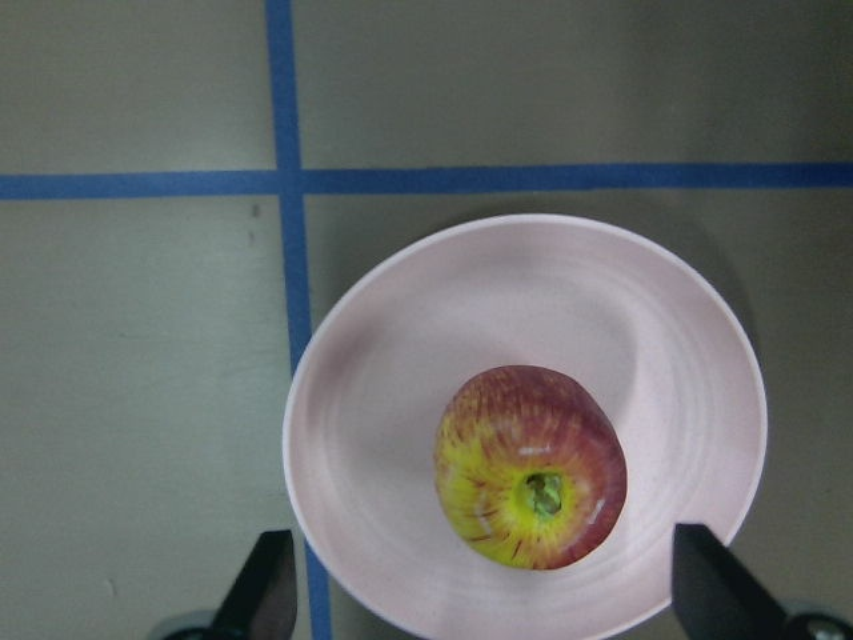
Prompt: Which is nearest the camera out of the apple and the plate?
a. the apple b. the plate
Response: a

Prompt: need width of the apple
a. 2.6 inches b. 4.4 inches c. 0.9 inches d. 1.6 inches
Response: a

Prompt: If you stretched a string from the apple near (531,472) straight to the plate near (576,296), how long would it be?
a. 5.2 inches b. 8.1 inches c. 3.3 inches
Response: c

